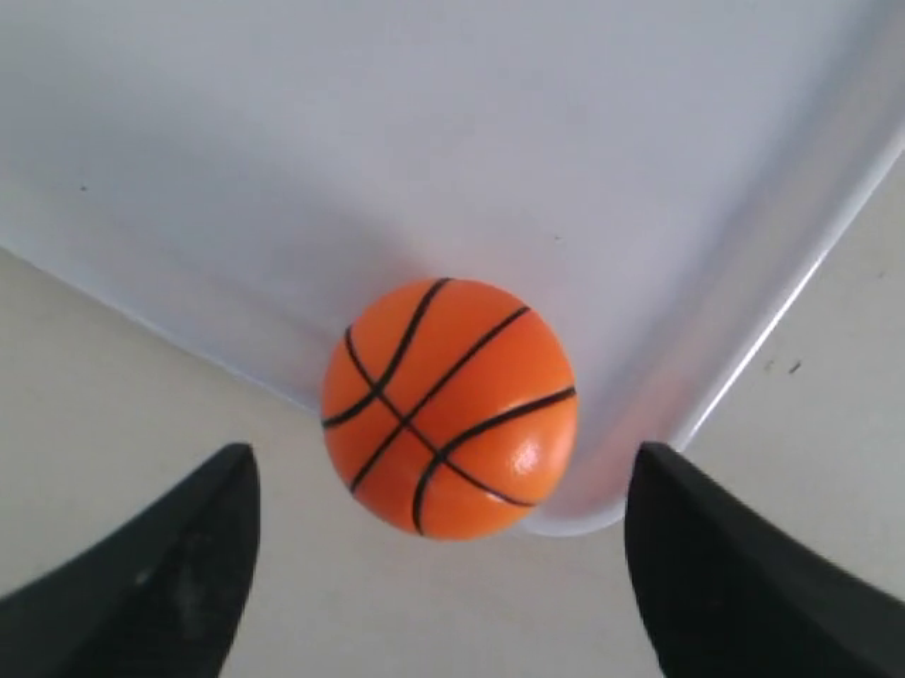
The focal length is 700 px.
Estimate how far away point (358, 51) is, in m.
0.178
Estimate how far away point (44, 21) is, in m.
0.173
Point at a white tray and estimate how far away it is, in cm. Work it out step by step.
Location: (424, 156)
Edges: (38, 267), (815, 267)
Apparent size = 815 - 38 = 777 px
Physical size: about 20.9 cm
Depth = focal length * physical size / apparent size = 700 * 20.9 / 777 = 18.8 cm
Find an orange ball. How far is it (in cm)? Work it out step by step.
Location: (448, 410)
Edges: (442, 538), (456, 280)
Apparent size = sqrt((456 - 442)^2 + (538 - 280)^2) = 258 px
Physical size: about 5.5 cm
Depth = focal length * physical size / apparent size = 700 * 5.5 / 258 = 14.9 cm
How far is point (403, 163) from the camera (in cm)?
18.4
